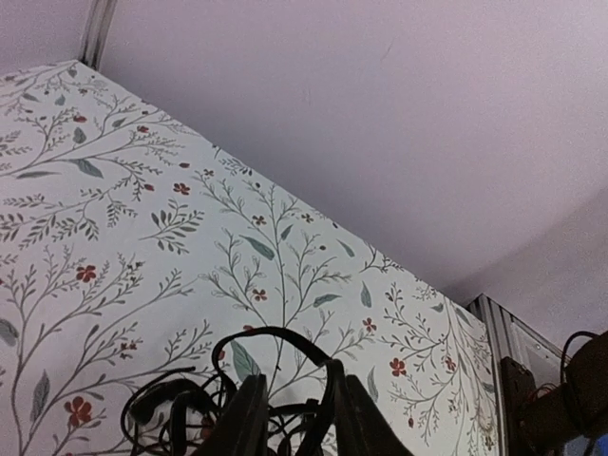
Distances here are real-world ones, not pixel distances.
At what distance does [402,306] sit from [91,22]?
0.60 meters

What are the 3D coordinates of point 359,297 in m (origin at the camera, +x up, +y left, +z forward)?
(-0.069, -0.054, 0.293)

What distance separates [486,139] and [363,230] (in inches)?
7.92

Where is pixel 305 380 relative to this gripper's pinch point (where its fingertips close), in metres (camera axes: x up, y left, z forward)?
(-0.055, -0.003, 0.109)

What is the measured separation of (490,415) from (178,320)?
30.5 cm

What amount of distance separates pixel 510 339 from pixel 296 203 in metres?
0.35

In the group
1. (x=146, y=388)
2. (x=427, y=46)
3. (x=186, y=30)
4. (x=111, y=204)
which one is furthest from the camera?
(x=186, y=30)

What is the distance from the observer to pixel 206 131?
1.403ft

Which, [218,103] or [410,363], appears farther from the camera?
[218,103]

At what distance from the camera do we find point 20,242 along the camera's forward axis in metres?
0.16

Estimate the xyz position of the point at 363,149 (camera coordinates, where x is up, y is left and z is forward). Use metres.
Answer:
(0.090, -0.076, 0.382)

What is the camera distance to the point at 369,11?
0.992ft

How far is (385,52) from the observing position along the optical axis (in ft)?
1.05

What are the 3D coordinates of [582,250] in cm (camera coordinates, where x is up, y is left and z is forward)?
(-3.9, -41.0, 34.6)

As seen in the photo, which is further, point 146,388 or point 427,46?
point 427,46

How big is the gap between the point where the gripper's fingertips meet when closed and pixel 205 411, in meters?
0.10

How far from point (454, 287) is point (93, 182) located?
0.47m

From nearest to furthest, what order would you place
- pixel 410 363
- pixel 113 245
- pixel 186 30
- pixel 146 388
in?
pixel 146 388
pixel 113 245
pixel 410 363
pixel 186 30

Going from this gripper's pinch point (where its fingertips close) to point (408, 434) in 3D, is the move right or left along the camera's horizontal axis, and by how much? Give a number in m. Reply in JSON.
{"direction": "right", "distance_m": 0.081}

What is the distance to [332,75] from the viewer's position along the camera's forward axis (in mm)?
351

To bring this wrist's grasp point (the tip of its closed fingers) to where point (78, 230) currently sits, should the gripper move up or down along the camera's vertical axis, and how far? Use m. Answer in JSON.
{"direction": "up", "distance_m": 0.047}

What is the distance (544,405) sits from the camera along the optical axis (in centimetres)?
22.2

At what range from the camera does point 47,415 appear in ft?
0.35

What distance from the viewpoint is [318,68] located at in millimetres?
351

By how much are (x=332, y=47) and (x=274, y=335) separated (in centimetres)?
31.0

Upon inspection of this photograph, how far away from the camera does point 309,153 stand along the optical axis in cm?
40.5
